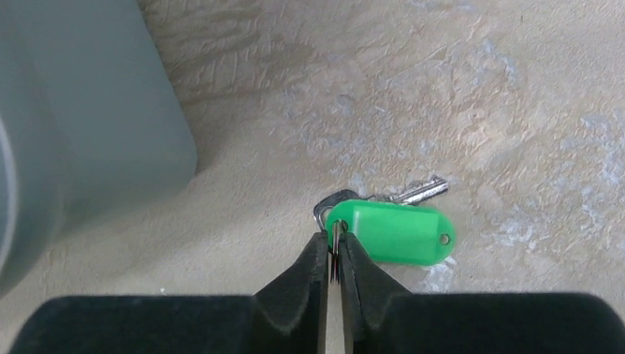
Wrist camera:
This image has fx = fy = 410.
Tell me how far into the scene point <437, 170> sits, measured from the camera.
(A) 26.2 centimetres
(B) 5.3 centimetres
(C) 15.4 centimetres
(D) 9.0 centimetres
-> C
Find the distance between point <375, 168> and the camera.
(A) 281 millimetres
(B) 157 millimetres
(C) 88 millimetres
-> B
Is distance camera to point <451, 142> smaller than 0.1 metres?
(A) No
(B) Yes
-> A
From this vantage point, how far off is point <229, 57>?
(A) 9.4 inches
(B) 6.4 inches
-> B
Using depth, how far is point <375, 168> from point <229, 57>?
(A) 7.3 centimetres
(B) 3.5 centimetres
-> A
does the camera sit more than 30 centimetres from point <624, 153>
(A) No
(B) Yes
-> A
